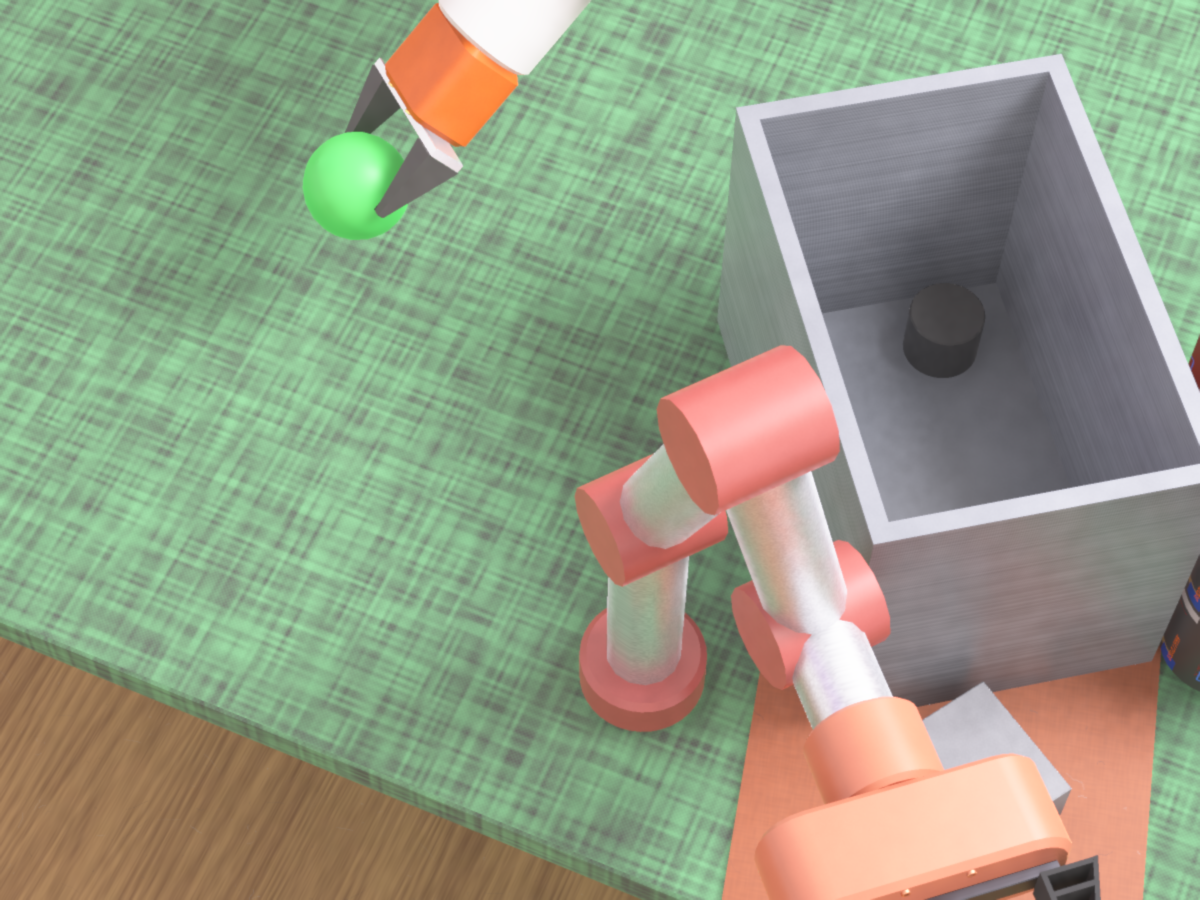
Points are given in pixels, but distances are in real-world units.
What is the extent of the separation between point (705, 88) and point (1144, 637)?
519 millimetres

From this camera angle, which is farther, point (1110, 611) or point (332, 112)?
point (332, 112)

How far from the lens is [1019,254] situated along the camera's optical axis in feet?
5.233

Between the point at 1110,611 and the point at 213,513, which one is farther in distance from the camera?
the point at 213,513

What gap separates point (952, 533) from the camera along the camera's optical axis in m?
1.313

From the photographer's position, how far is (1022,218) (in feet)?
5.168

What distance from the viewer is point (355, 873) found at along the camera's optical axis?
81.87 inches

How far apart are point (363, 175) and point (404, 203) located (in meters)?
0.031

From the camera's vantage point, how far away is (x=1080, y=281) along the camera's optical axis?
58.47 inches

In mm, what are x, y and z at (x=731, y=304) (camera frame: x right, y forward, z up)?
(84, 1583, 93)

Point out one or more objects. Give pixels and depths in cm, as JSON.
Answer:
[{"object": "ball", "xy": [351, 185], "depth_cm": 150.6}]

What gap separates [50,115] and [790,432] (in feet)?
2.668

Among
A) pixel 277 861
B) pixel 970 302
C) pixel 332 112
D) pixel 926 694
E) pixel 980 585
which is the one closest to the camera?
pixel 980 585

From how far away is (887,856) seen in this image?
119.2cm

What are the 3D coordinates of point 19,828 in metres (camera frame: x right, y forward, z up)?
(-0.491, 2.097, -0.320)

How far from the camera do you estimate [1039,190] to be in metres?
1.531

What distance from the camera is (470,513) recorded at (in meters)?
1.568

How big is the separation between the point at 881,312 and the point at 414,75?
358mm
